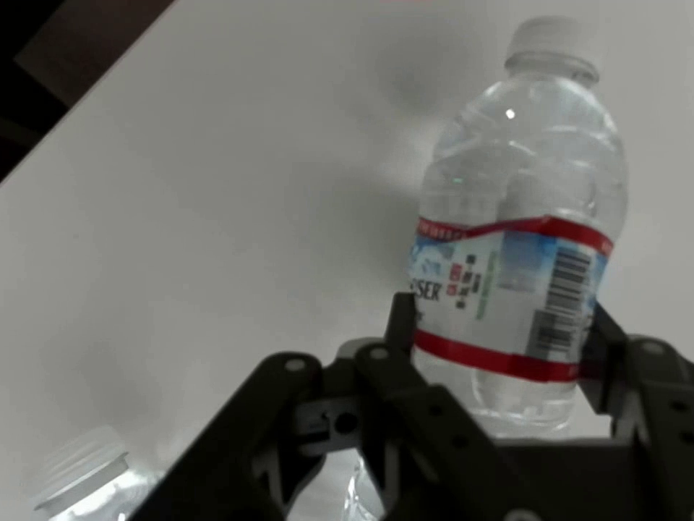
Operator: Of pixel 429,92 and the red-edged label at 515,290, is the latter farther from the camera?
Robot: No
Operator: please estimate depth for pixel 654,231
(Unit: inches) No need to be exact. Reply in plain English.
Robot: Pixel 654,231 lies at roughly 8in from the camera.
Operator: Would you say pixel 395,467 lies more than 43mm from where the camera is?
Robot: Yes
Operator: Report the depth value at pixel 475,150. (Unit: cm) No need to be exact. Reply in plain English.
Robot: The distance from the camera to pixel 475,150 is 15cm.
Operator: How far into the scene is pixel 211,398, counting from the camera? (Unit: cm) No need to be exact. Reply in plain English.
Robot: Pixel 211,398 has a depth from the camera of 21cm.
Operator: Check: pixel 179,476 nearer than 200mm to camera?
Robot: Yes
